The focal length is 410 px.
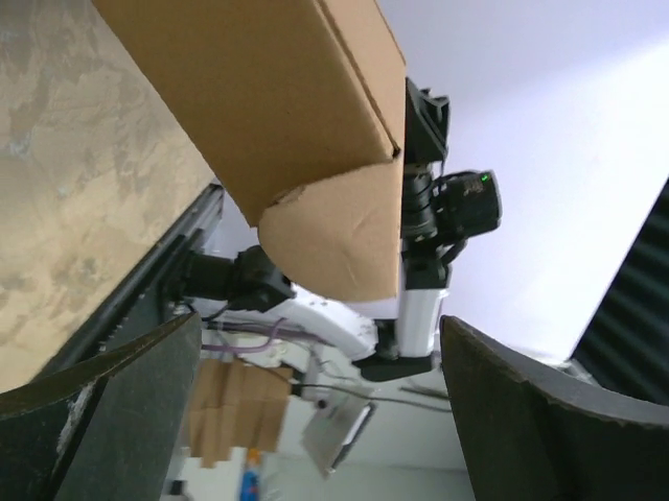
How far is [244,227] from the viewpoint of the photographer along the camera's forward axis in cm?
86.7

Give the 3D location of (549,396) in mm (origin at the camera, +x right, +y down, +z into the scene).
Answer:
(39, 27, 76)

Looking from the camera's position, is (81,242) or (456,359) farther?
(81,242)

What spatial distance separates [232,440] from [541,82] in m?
0.981

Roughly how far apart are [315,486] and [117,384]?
323.8cm

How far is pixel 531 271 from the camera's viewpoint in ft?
3.141

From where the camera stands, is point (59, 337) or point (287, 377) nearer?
point (59, 337)

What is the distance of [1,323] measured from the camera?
0.207 metres

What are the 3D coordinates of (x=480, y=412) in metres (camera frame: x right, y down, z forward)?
(0.036, 0.041, 0.105)

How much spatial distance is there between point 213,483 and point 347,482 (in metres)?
1.226

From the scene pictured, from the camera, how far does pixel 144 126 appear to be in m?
0.356

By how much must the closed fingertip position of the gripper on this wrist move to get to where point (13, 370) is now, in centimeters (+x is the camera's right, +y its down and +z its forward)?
(-17.4, 4.0, 7.5)

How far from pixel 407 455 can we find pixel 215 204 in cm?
309.7

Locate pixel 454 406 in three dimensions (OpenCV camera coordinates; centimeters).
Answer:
(3.5, 4.8, 12.7)

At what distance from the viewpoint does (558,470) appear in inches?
2.70

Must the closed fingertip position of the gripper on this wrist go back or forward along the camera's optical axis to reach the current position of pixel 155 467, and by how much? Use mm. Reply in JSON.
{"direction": "back", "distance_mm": 38}

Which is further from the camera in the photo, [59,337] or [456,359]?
[59,337]

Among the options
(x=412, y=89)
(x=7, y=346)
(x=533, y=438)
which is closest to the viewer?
(x=533, y=438)

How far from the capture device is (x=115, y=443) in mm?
90

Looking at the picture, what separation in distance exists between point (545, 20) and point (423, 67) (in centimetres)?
23.3

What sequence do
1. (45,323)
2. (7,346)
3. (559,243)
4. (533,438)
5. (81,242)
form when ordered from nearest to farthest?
1. (533,438)
2. (7,346)
3. (45,323)
4. (81,242)
5. (559,243)

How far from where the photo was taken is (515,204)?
883mm

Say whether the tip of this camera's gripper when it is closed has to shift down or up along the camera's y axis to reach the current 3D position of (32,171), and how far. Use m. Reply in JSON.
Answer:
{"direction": "up", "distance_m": 0.067}

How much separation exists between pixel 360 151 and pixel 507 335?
1.003 metres

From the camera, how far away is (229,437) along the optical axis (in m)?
0.880

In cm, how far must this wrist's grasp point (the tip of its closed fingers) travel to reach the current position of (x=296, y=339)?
75.4

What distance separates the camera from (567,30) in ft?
2.443
